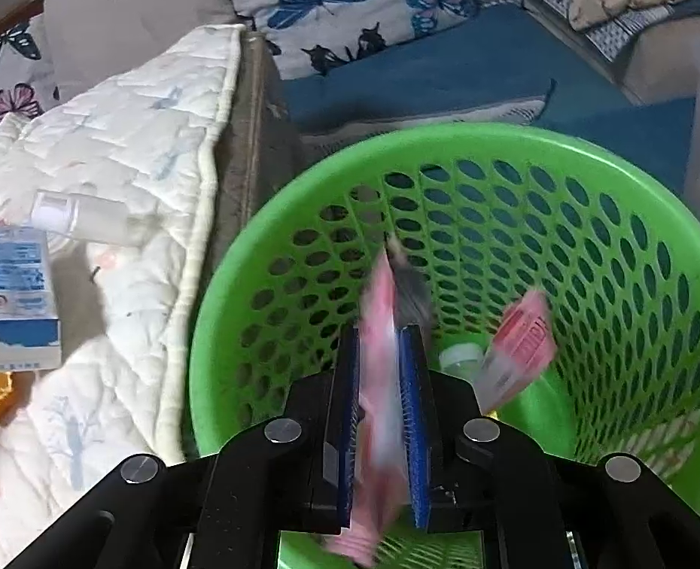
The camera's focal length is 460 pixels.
In camera coordinates, the spot at (482,524) has a depth of 0.071 metres.
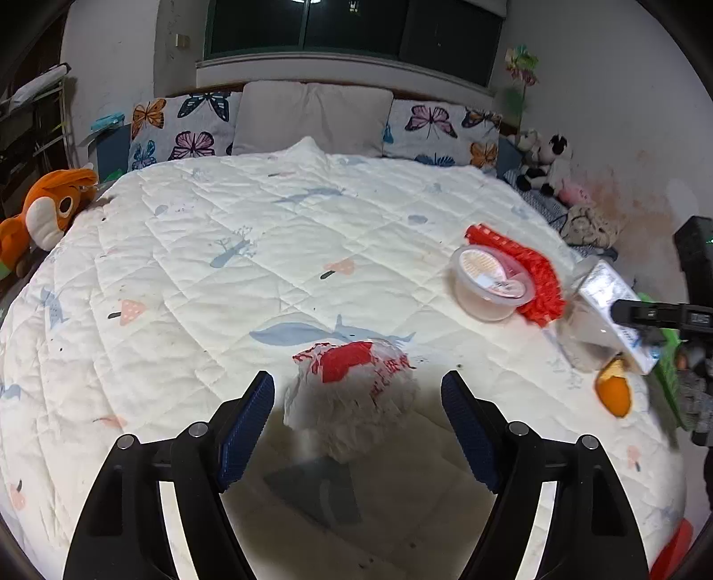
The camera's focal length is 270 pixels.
In camera coordinates, the spot at (430,343) has a depth of 0.178 metres.
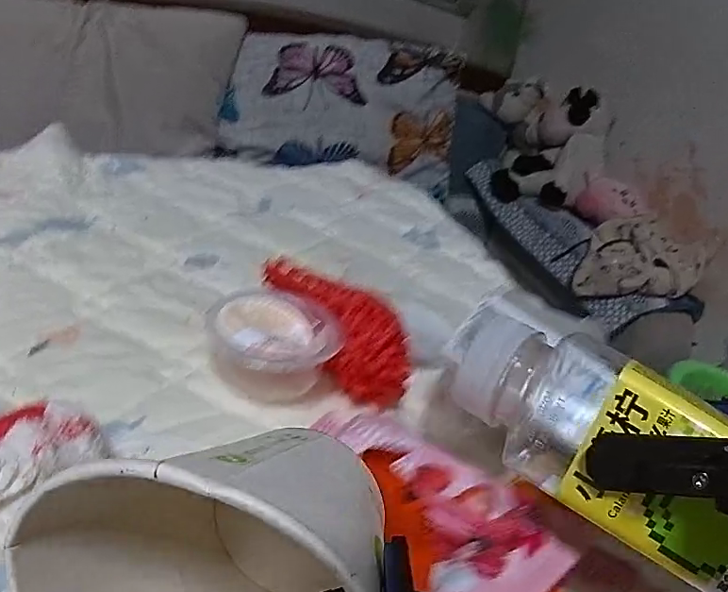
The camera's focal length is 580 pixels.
In camera coordinates, the spot at (603,411) has a depth of 0.176 metres.
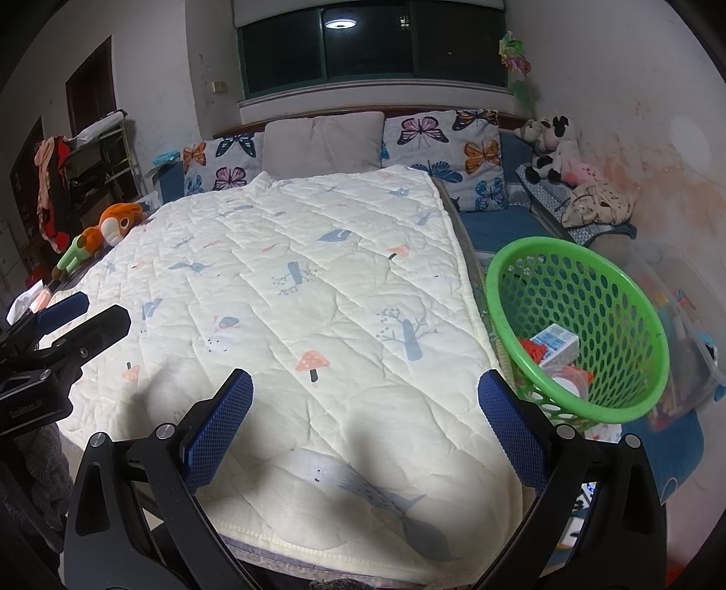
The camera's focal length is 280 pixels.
In camera coordinates, the spot at (210,177) has a depth of 1.178 metres.
